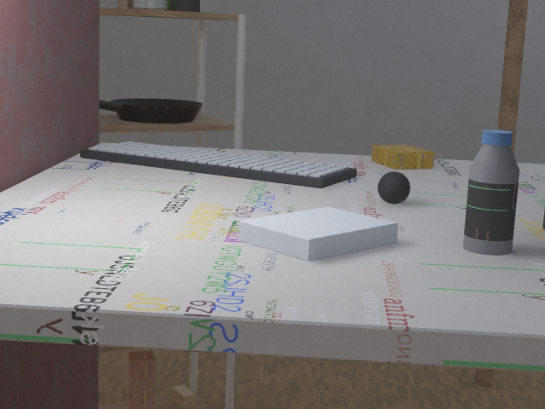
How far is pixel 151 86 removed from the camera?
5.10 metres

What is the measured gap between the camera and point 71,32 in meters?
1.45

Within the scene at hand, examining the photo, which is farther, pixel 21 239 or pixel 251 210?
pixel 251 210

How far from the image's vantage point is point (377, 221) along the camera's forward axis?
0.95 metres

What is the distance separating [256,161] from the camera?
138.0cm

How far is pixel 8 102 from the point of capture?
117.2cm

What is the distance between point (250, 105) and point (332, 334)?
429.2 cm

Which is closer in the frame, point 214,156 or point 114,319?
point 114,319

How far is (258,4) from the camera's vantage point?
15.779ft

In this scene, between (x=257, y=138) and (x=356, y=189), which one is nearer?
(x=356, y=189)

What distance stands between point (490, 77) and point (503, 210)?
372.9cm

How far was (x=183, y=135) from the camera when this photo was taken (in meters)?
5.09

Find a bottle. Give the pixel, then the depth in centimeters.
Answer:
[492,196], 90.5 centimeters

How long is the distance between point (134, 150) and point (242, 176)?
226mm

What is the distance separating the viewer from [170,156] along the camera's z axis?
4.582 ft

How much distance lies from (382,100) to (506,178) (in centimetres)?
382.6

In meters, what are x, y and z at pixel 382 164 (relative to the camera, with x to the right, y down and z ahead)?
(0.188, -0.067, 1.511)

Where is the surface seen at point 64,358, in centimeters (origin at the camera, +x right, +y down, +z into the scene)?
(-35.2, 26.0, 150.0)
